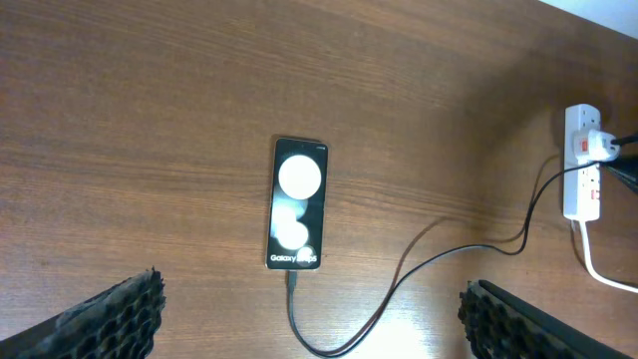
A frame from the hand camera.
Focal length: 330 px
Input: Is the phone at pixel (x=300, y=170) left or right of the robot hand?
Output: Left, I think.
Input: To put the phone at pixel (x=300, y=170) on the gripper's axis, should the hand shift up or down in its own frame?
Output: Go down.
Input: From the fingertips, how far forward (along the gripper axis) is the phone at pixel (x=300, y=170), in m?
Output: The phone at pixel (x=300, y=170) is 0.311 meters ahead.
